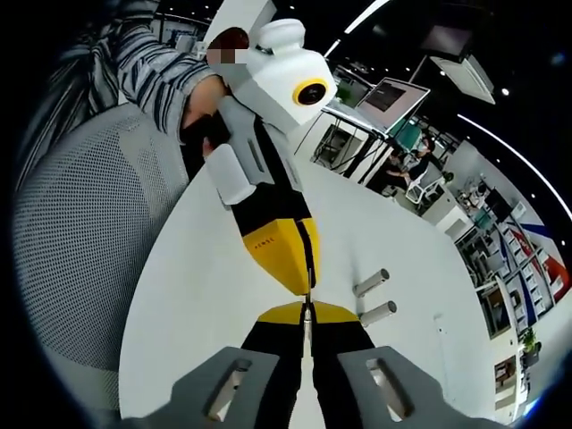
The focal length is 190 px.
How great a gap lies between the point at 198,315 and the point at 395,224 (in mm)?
548

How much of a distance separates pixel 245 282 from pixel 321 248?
149 millimetres

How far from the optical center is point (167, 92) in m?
0.112

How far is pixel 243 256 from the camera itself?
24.5 centimetres

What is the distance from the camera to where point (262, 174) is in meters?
0.105

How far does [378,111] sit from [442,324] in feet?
2.392

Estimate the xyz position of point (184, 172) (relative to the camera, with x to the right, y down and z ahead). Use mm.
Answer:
(-193, -81, 277)

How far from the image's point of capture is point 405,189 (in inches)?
82.75

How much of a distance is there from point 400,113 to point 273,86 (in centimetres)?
58.2

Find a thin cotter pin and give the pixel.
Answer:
(309, 290)

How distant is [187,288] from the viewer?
0.596ft

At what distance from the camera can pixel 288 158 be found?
0.504 feet

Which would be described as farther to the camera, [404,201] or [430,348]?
[404,201]

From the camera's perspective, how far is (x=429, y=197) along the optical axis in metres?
2.926

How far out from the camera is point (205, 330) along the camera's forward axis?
6.30 inches

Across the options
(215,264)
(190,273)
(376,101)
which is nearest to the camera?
(190,273)

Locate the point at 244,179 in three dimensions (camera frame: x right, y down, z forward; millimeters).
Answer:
(-27, -20, 92)

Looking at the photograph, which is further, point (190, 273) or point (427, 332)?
point (427, 332)
